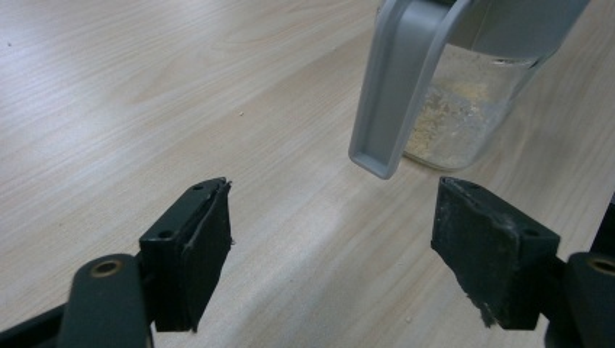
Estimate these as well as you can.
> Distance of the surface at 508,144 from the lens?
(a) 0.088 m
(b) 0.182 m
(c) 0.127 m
(b)
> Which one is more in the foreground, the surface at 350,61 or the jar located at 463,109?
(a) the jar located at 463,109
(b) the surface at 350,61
(a)
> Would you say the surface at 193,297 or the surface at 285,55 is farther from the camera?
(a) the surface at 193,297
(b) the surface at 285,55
(b)
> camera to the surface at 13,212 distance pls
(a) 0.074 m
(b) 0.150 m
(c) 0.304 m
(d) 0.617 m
(b)
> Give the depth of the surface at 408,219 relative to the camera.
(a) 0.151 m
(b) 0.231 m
(a)
